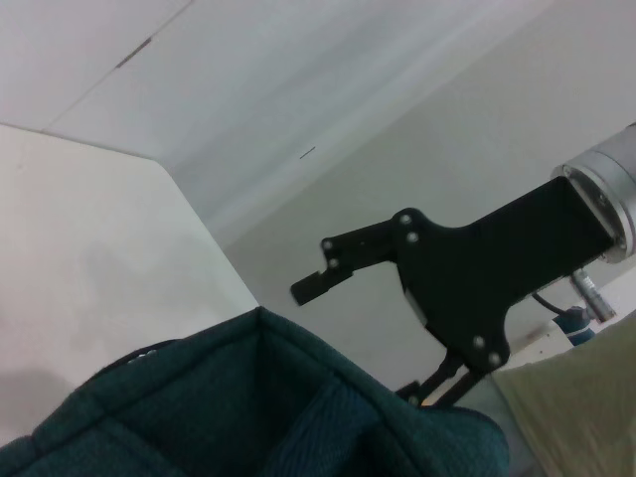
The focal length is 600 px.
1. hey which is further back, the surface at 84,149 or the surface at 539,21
the surface at 539,21
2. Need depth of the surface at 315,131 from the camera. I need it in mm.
1185 mm
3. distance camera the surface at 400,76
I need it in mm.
1183 mm
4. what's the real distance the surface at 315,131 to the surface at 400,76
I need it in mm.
198 mm
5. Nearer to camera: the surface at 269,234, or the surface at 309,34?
the surface at 309,34
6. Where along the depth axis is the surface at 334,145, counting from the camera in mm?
1386 mm
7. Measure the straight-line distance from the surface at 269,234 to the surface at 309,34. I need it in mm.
923 mm
